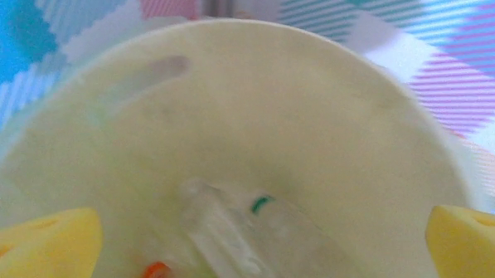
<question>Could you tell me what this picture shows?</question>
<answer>A blurry view from above into a round, pale container holding some clear plastic-looking items and a small orange-red object, set on a colourful patterned cloth, with yellow gripper fingers at both sides.</answer>
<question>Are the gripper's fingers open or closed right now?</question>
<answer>The gripper is open, with its yellow fingers wide apart.</answer>
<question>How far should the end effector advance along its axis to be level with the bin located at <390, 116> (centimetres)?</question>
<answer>Roughly 13.7 cm.</answer>
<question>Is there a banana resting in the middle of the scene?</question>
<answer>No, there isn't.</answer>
